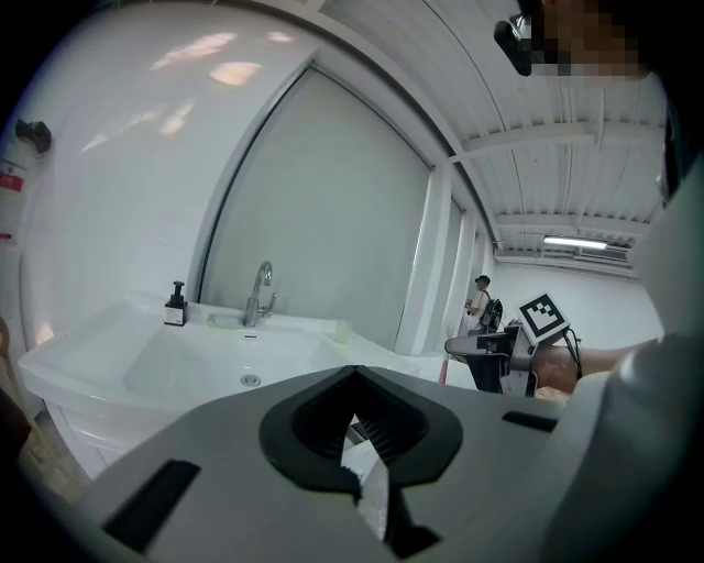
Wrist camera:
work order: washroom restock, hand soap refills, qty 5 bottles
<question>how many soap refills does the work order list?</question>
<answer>5 bottles</answer>
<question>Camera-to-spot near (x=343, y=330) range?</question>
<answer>Roughly 709 mm from the viewpoint.</answer>
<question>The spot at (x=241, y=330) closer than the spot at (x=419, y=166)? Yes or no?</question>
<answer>yes</answer>
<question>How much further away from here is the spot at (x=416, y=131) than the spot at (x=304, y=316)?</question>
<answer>Something like 285 mm.</answer>
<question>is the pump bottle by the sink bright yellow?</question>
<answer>no, it's black</answer>
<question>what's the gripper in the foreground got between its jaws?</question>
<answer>there's something pale and whitish showing between the black jaws, but it's not clear what it is or whether it's gripped.</answer>
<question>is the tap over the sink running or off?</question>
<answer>it looks off, with no water seen coming out.</answer>
